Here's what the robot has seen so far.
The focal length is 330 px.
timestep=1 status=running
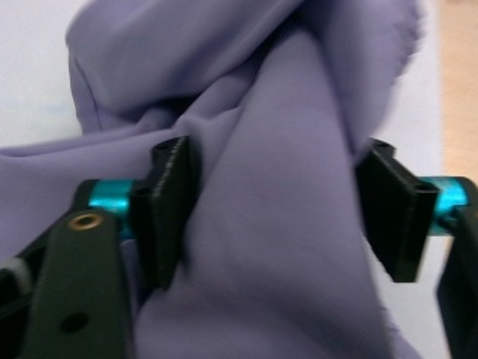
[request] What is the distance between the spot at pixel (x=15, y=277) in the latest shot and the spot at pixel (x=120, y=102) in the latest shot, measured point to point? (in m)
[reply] 0.098
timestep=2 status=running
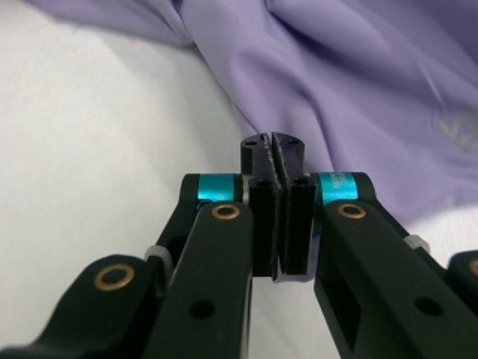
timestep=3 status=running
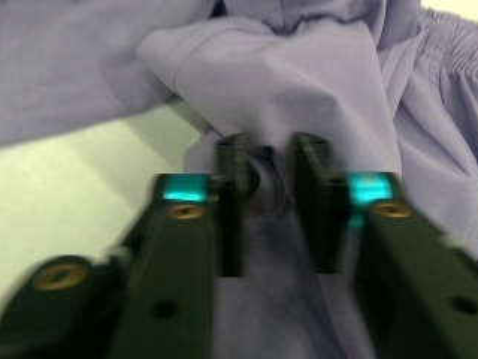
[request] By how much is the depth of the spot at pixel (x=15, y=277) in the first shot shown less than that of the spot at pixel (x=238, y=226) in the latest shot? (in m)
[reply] 0.023
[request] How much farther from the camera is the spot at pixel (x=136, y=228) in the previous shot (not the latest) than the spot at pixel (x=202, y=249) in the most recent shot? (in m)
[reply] 0.072
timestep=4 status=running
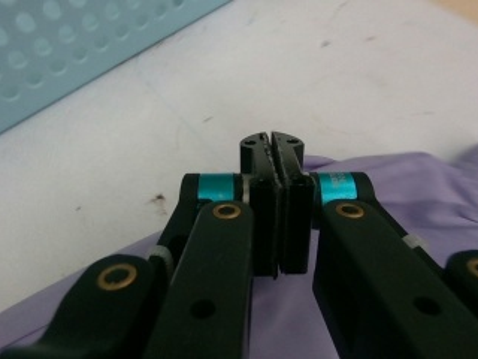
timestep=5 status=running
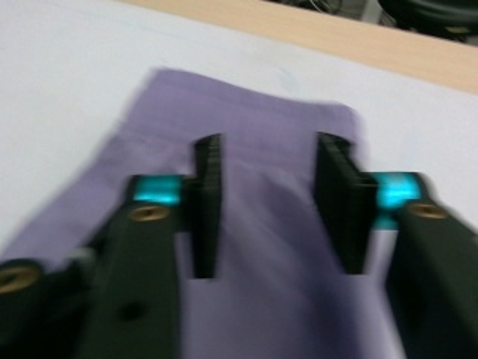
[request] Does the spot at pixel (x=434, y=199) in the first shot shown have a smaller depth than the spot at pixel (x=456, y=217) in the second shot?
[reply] Yes.
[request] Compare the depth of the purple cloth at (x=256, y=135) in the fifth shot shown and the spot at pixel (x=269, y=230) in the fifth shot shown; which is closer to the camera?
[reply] spot at pixel (x=269, y=230) in the fifth shot shown
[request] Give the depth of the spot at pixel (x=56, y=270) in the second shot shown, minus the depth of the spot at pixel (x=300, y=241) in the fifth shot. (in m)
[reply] -0.028
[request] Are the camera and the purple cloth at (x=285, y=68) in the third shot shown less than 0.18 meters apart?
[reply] Yes.
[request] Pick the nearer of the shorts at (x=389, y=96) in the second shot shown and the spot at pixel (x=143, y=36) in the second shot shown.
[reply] shorts at (x=389, y=96) in the second shot shown
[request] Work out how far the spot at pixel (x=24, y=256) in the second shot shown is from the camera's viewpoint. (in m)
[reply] 0.130
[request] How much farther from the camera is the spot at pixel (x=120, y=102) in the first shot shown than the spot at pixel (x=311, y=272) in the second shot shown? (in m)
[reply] 0.048
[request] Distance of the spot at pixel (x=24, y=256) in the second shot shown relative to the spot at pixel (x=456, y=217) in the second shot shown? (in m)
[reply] 0.180
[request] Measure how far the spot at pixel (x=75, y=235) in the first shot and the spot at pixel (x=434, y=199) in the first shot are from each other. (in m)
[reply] 0.078
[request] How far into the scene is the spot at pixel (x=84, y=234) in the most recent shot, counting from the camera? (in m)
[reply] 0.164
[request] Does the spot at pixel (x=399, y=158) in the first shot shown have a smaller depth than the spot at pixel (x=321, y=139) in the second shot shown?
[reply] No.
